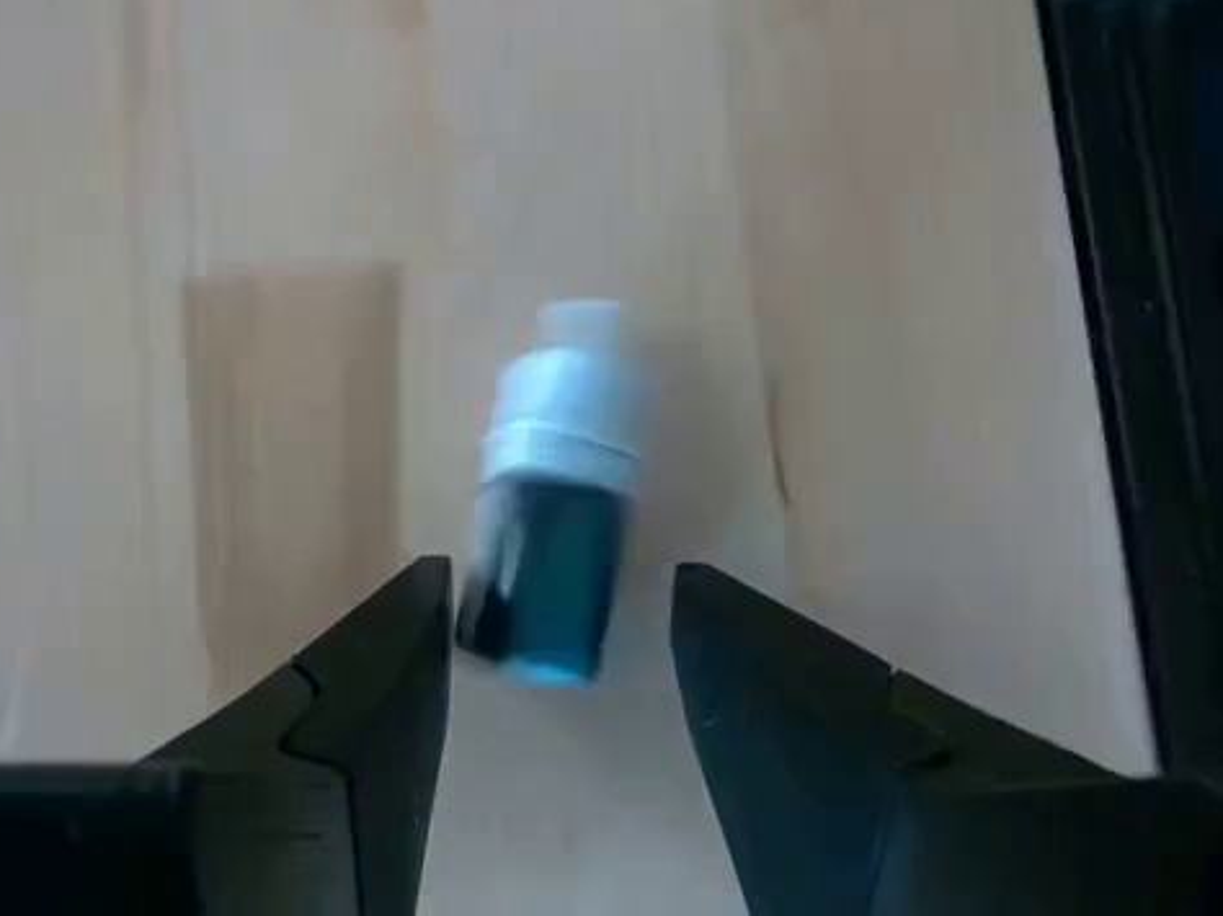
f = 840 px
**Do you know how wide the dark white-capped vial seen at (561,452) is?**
around 1.9 centimeters

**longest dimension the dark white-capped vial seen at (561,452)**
around 5.2 centimeters

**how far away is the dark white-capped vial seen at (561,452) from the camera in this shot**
around 10.2 centimeters

